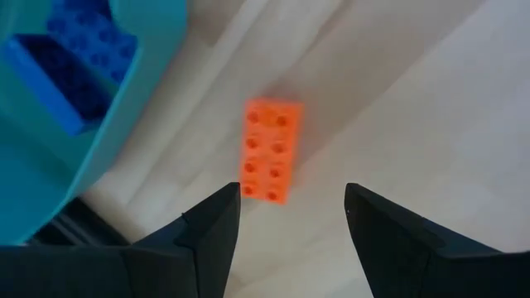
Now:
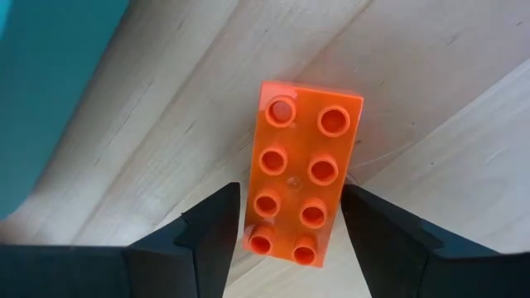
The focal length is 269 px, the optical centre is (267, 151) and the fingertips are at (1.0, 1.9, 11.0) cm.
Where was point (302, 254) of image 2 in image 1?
[271, 195]
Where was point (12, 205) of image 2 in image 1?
[92, 180]
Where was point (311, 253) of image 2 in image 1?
[276, 195]
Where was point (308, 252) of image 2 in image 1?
[274, 194]
